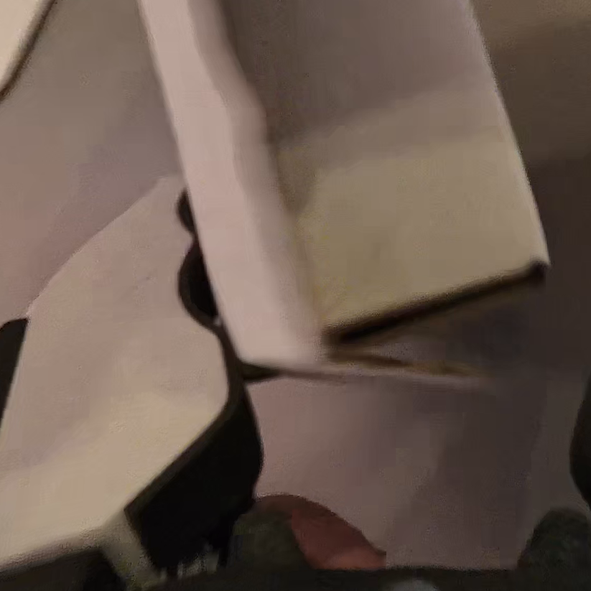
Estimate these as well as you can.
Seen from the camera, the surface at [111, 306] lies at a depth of 9.5 cm.
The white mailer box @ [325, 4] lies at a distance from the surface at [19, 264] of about 20.2 cm.
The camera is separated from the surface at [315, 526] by 20.7 cm.
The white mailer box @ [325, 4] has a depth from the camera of 8.4 cm.
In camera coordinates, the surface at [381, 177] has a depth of 8.2 cm.
